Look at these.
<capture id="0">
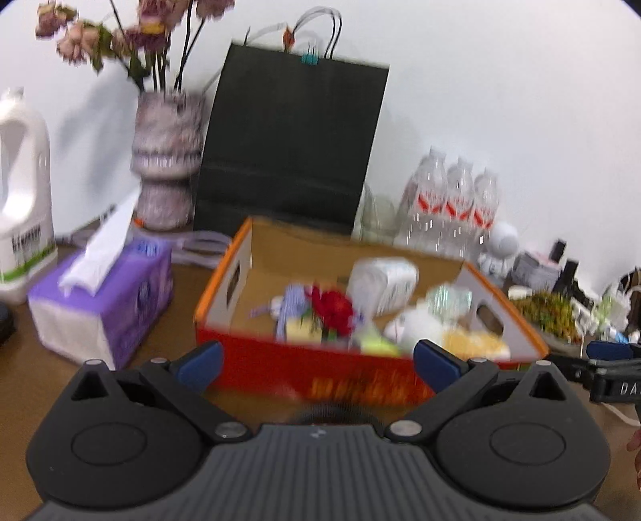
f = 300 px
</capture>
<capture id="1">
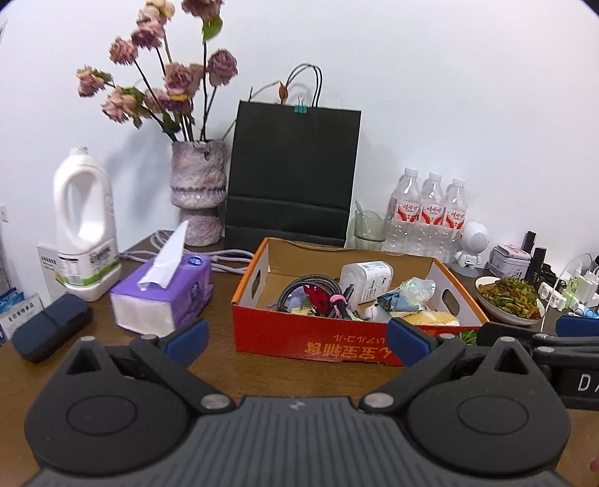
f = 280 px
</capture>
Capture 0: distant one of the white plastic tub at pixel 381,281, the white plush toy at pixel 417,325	the white plastic tub
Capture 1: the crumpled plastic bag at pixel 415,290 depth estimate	42.0 cm
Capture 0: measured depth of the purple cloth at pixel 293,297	32.5 cm
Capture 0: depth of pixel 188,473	4.2 cm
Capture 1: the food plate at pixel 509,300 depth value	41.6 cm
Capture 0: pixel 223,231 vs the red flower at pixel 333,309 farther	pixel 223,231
